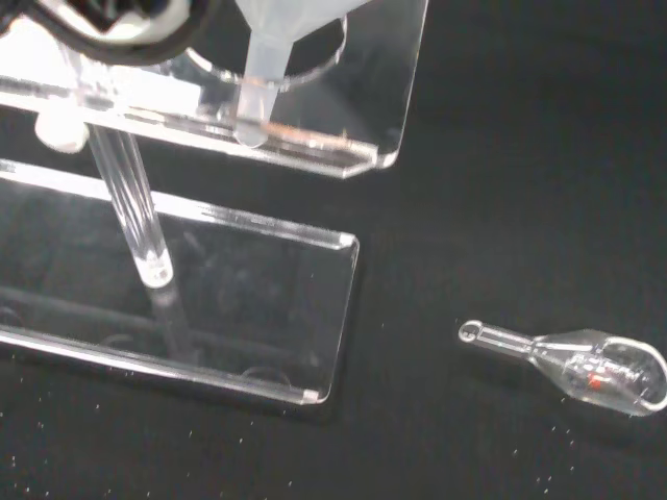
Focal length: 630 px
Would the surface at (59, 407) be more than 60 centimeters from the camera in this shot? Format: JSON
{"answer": false}
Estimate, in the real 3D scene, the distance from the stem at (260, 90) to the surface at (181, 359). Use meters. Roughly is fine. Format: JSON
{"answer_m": 0.19}
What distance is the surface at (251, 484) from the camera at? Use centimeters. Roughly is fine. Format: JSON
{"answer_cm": 29}
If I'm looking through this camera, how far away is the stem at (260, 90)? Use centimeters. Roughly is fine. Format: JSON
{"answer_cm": 16}
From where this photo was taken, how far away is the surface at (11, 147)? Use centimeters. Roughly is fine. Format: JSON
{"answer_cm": 36}
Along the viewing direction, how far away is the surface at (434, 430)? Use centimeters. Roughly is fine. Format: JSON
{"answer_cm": 31}
